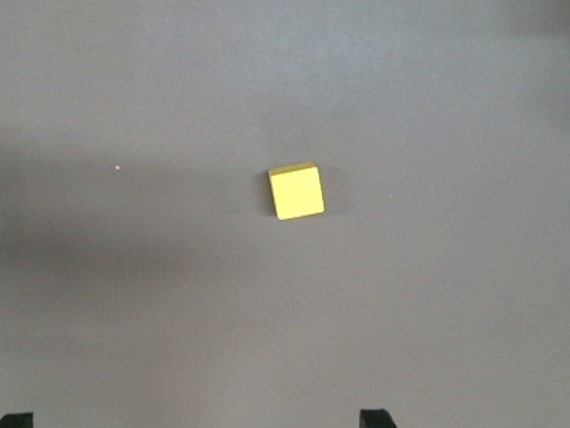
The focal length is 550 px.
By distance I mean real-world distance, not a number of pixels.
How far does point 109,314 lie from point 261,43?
1.181 ft

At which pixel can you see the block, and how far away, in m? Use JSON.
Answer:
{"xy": [297, 191], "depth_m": 0.581}

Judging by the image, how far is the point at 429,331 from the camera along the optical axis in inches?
26.90

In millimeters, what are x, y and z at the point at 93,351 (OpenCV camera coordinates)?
(-235, 169, 655)

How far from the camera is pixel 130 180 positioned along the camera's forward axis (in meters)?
0.613

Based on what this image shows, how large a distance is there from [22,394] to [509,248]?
24.37 inches

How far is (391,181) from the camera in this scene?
25.12 inches

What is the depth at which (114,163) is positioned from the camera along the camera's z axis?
0.607 metres

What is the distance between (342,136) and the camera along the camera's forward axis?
62.2cm

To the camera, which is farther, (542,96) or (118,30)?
(542,96)

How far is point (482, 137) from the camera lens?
2.083 ft

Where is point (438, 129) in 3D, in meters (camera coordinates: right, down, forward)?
(0.168, -0.094, 0.629)

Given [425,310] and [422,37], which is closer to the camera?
[422,37]

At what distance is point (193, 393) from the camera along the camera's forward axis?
0.678m

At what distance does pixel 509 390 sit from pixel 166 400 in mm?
429

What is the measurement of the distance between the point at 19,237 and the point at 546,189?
60.9 centimetres

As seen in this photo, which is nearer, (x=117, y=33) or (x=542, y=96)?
(x=117, y=33)

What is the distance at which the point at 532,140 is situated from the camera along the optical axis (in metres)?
0.640
